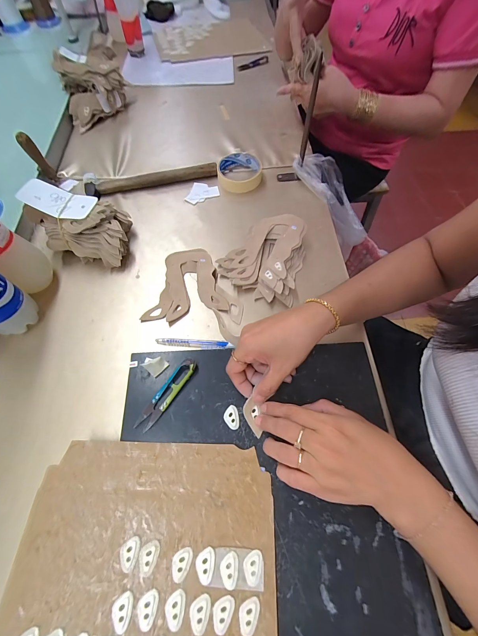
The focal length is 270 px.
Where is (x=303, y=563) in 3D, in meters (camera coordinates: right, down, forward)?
(0.060, 0.233, 0.250)

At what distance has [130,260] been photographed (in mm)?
445

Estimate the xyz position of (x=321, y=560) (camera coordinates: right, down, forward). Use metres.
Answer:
(0.078, 0.231, 0.250)

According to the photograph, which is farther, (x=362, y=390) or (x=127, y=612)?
(x=362, y=390)

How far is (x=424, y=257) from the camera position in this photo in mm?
322

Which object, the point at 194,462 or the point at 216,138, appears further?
the point at 216,138

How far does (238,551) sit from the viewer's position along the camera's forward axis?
9.78 inches

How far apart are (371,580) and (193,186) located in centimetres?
60.3

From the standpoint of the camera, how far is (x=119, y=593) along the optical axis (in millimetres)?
228

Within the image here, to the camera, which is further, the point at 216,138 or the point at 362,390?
the point at 216,138

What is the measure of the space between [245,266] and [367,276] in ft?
0.58

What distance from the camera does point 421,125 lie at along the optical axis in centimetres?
57.5

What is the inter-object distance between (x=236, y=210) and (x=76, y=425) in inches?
16.51

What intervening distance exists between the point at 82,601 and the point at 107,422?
0.15m

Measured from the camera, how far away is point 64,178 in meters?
0.53

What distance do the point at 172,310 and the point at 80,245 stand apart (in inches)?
6.80

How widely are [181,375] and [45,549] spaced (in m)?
0.20

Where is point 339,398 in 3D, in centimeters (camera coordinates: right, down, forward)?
(12.0, 9.7, 32.1)

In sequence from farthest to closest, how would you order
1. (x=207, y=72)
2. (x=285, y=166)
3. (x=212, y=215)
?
(x=207, y=72)
(x=285, y=166)
(x=212, y=215)

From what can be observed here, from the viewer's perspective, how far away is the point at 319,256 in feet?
1.46

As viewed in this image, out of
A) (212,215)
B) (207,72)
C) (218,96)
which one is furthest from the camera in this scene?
(207,72)

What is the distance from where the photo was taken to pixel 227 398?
1.049ft

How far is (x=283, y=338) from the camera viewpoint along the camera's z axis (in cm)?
27.8
